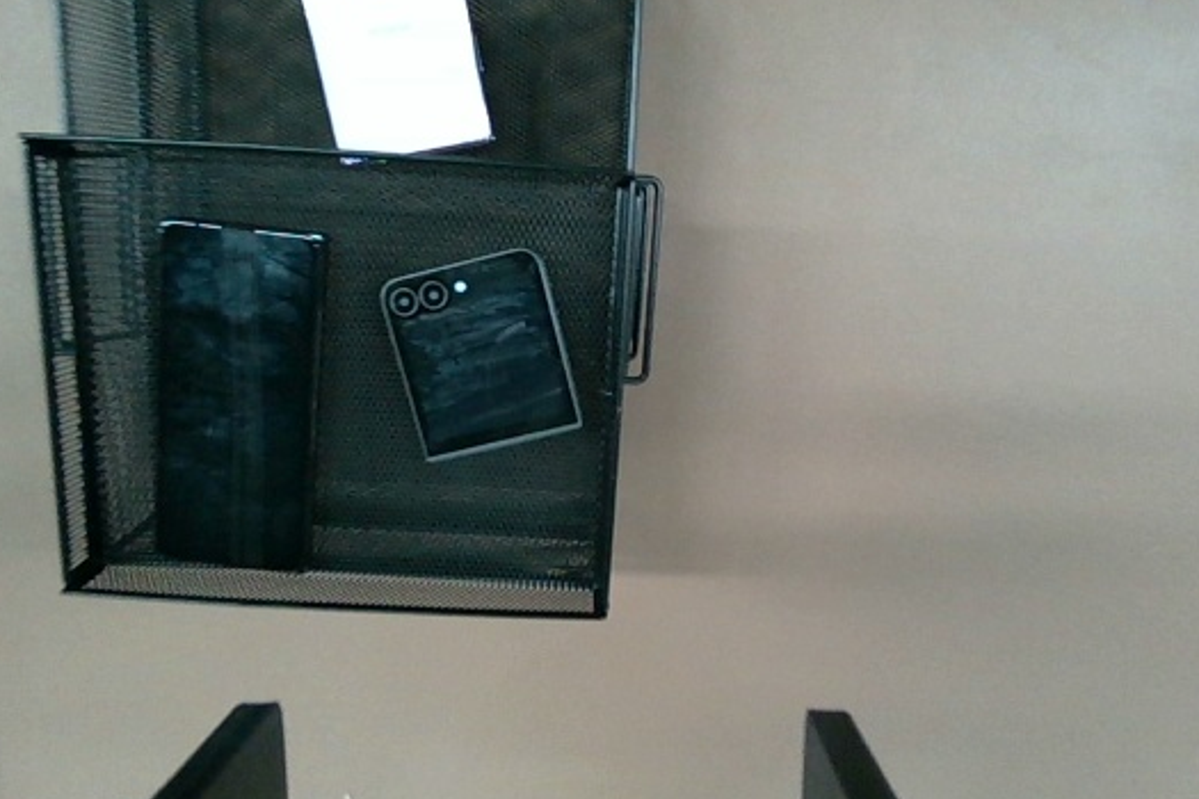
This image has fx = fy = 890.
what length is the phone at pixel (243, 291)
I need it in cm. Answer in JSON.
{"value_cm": 15.9}
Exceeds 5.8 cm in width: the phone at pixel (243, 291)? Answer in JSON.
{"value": true}
